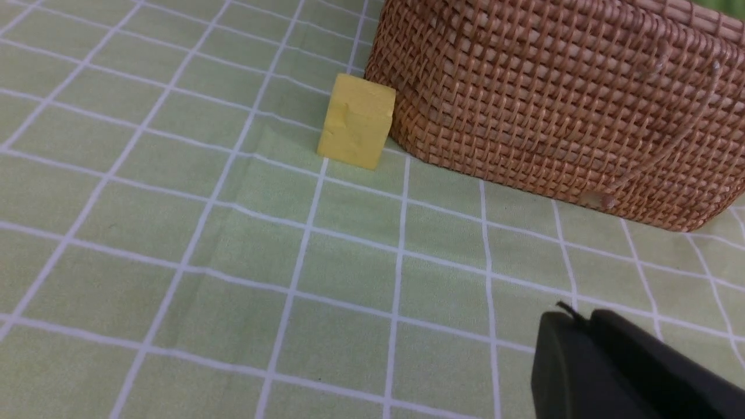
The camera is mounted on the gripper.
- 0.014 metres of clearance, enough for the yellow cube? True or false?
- False.
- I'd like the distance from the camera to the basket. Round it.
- 0.27 metres.
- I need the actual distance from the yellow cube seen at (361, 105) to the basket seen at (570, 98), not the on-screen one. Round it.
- 0.11 metres.
